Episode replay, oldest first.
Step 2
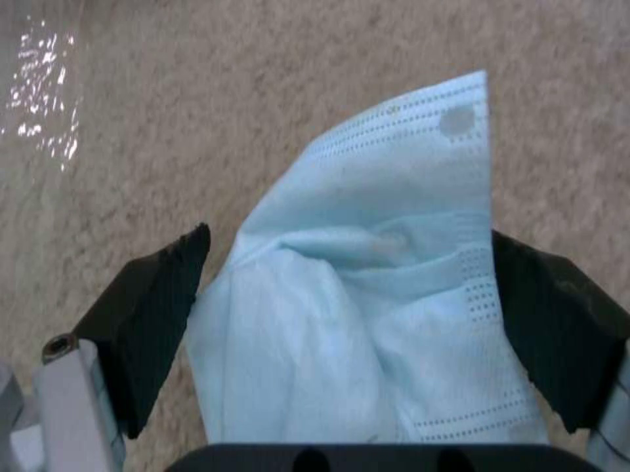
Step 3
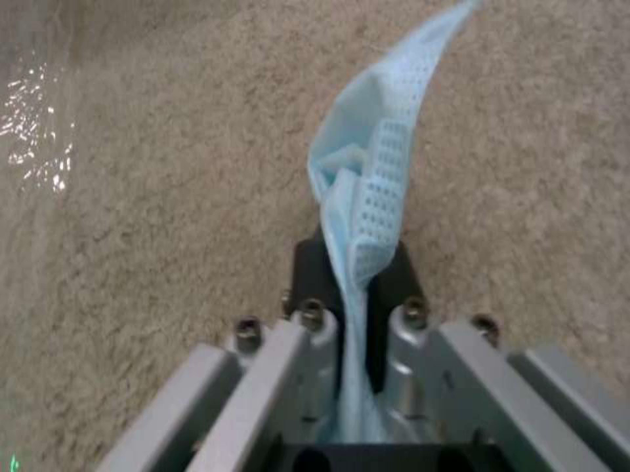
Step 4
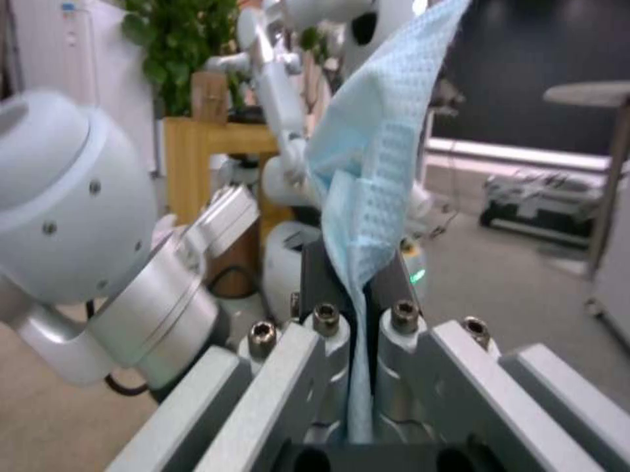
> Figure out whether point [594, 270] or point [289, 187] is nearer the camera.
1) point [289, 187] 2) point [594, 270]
1
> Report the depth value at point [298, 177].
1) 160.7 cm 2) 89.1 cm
2
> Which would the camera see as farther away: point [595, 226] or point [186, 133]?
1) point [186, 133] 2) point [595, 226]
2
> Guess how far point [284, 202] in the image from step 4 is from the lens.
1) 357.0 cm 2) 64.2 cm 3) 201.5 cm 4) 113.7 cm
4
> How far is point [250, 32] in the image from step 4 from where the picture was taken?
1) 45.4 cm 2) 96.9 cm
2
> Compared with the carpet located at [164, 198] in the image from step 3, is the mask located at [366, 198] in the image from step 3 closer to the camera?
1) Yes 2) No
1
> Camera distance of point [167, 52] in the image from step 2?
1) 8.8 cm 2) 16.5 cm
2
